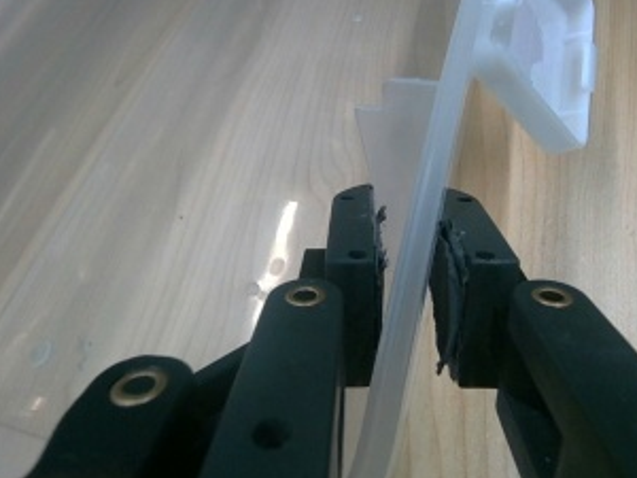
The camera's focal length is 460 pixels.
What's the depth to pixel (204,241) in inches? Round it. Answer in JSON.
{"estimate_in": 8}

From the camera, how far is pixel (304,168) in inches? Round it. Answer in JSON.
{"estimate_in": 8}

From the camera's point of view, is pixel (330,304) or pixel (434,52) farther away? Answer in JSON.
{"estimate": "pixel (434,52)"}

